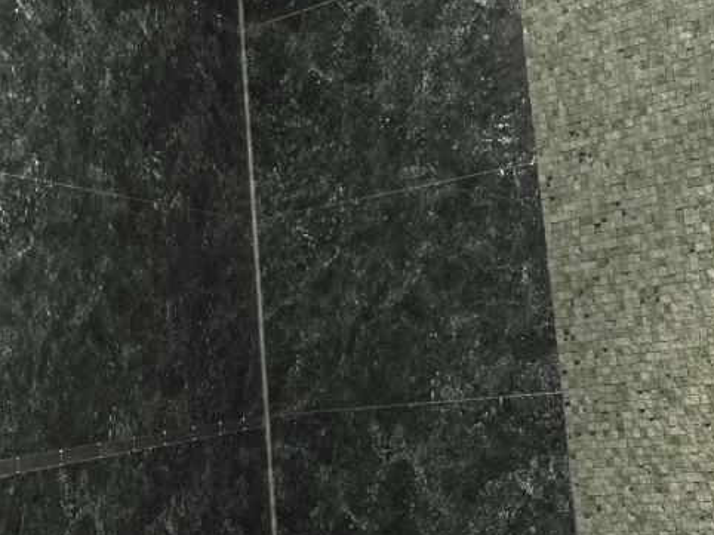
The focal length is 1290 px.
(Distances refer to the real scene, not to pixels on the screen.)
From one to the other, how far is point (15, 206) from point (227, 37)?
3.98 feet

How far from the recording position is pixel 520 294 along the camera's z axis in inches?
123

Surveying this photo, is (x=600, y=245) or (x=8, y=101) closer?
(x=8, y=101)

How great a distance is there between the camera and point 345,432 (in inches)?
140

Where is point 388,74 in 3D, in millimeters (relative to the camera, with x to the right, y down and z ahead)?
(83, -510, 3440)

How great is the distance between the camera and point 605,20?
294 centimetres

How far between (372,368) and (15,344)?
107cm

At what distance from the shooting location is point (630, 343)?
290 cm

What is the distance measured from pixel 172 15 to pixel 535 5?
38.4 inches

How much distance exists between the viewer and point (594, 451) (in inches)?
117

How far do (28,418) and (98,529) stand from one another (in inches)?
13.5

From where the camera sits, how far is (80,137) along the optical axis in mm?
2969

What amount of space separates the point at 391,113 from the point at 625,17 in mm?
766

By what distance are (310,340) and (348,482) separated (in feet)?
1.31

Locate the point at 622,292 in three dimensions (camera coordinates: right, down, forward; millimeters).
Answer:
(601, 61, 2909)

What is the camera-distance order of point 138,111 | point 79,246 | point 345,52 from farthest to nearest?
point 345,52 > point 138,111 > point 79,246

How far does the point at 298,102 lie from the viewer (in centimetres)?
369

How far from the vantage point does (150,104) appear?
10.8ft

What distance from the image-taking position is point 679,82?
279cm

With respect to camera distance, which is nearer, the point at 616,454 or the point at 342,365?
the point at 616,454

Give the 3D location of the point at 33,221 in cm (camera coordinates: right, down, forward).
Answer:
(-65, -10, 277)

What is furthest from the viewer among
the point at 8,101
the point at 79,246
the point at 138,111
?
the point at 138,111

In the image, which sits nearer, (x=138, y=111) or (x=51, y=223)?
(x=51, y=223)
